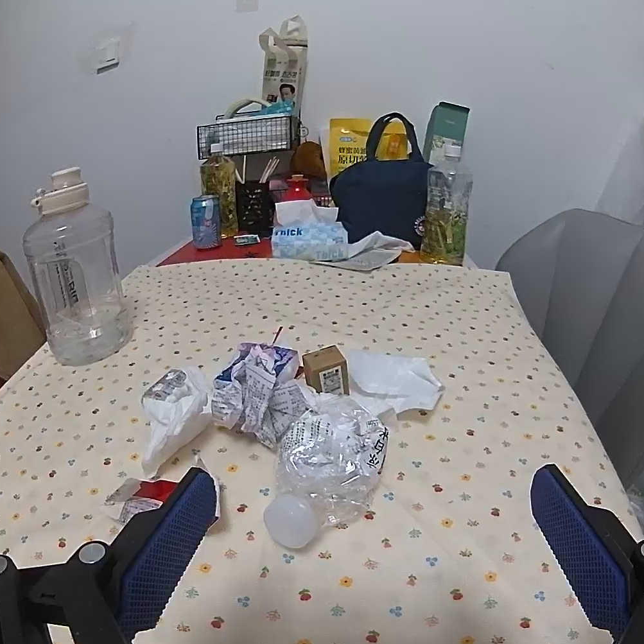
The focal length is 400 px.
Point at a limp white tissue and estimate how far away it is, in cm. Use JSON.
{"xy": [397, 379], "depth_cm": 36.6}
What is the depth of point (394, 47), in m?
0.832
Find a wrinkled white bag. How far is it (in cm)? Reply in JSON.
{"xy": [172, 418], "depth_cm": 27.3}
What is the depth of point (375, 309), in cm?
53.3
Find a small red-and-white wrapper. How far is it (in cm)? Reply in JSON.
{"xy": [140, 498], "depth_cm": 22.5}
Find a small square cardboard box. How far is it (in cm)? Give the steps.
Position in the image: (327, 370)
Edge pixels: (303, 372), (347, 369)
Span in the image = sqrt((347 - 303)^2 + (372 - 369)^2) = 44 px
Actual span: about 3.7 cm
Depth = focal length * actual span / span in the image = 400 * 3.7 / 44 = 33.6 cm
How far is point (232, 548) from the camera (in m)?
0.220
